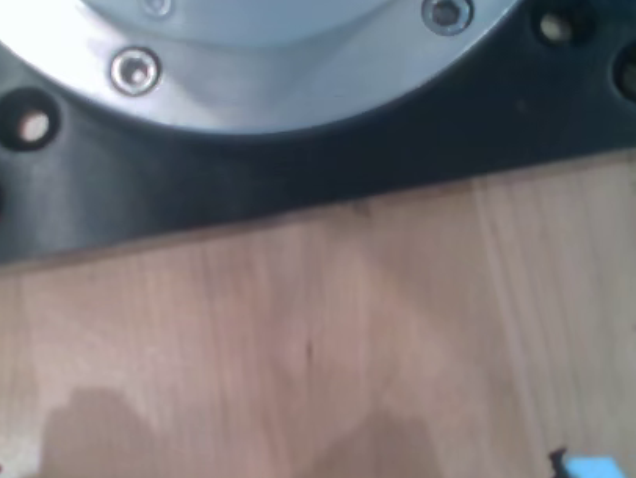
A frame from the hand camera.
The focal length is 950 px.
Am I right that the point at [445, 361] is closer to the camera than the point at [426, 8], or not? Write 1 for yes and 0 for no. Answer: 0
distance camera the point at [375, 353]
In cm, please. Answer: ~17.2 cm
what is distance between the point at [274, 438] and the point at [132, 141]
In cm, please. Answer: ~5.8 cm
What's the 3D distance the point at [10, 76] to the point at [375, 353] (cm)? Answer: ~8.2 cm
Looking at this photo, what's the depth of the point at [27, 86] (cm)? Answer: ~16.8 cm
